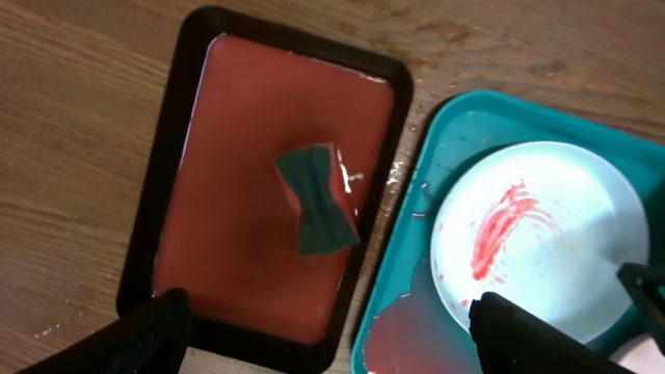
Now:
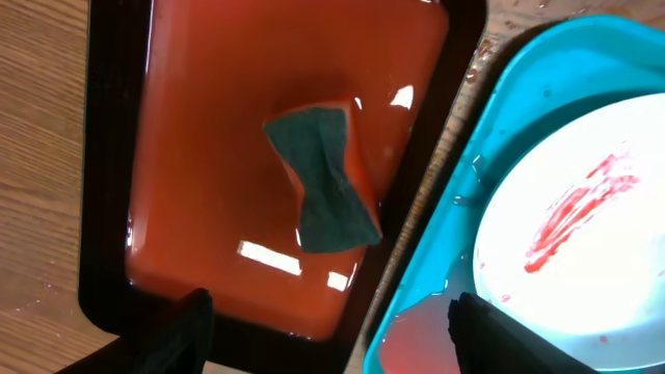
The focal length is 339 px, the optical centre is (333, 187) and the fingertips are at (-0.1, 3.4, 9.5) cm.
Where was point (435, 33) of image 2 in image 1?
[387, 102]
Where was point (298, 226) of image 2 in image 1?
[297, 237]
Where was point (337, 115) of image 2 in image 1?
[325, 151]
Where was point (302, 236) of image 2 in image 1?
[301, 242]
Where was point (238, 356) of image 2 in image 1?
[246, 355]
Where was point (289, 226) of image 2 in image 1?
[287, 243]
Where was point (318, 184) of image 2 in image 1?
[312, 199]
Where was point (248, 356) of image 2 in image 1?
[253, 355]
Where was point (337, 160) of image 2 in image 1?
[325, 182]
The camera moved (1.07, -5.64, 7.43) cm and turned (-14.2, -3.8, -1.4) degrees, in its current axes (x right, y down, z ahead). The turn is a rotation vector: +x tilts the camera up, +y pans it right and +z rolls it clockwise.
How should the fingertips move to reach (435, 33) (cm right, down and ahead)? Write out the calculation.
Match in image 1: (387, 102)
Lens distortion: small
Corrected for the turn = (387, 102) rotated by (14.2, 3.8, 1.4) degrees = (421, 5)
Parallax in y = 5 - 33 = -28 px
Pixels from centre = 5 - 187 = -182 px
Depth = (focal length × move down - pixels from centre × move ahead) / parallax = (339 × (-5.64) - (-182) × 7.43) / (-28) = (-1911.96 - (-1352.26)) / (-28) = -559.7 / (-28) = 20.0 cm
Right of the camera = (x - centre x) × depth / focal length = (435 - 333) × 20.0 / 339 = 6.0 cm
Down from the camera = (y - centre y) × depth / focal length = (33 - 187) × 20.0 / 339 = -9.1 cm
From the fingertips = (right, down, depth) - fingertips = (6.0, -9.1, 20.0) - (-0.1, 3.4, 9.5) = (6.1, -12.5, 10.5) cm
Between the fingers? no
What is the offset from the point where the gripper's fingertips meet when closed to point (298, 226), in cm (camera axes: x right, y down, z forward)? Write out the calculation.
Match in image 1: (297, 237)
Lens distortion: small
Corrected for the turn = (297, 237) rotated by (14.2, 3.8, 1.4) degrees = (320, 152)
Parallax in y = 152 - 226 = -74 px
Pixels from centre = 152 - 187 = -35 px
Depth = (focal length × move down - pixels from centre × move ahead) / parallax = (339 × (-5.64) - (-35) × 7.43) / (-74) = (-1911.96 - (-260.05)) / (-74) = -1651.91 / (-74) = 22.3 cm
Right of the camera = (x - centre x) × depth / focal length = (298 - 333) × 22.3 / 339 = -2.3 cm
Down from the camera = (y - centre y) × depth / focal length = (226 - 187) × 22.3 / 339 = 2.6 cm
From the fingertips = (right, down, depth) - fingertips = (-2.3, 2.6, 22.3) - (-0.1, 3.4, 9.5) = (-2.2, -0.8, 12.8) cm
Between the fingers? no
